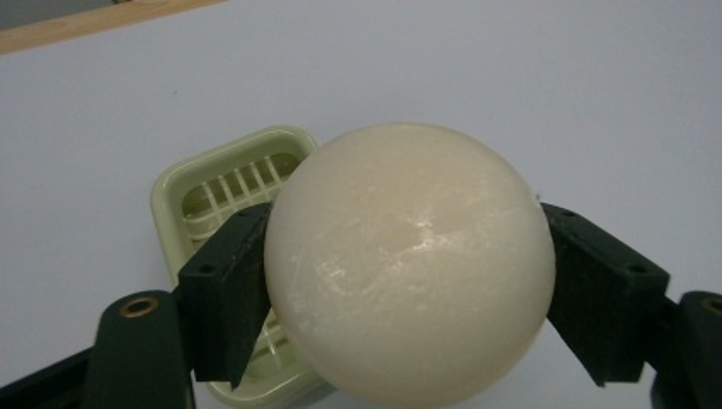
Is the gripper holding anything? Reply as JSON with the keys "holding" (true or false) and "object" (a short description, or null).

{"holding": true, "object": "round cream-white object"}

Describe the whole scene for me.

Two dark gripper fingers hold a smooth, round, cream-white object close to the camera. Behind it, a pale green dish with slats sits on a plain, light-coloured surface. A strip of wood-coloured edging shows at the top left.

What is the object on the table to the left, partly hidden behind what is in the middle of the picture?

A pale green slotted dish

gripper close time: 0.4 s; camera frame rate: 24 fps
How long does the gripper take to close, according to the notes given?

The gripper takes 0.4 s to close.

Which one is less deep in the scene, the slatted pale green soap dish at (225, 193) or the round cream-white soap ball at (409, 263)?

The round cream-white soap ball.

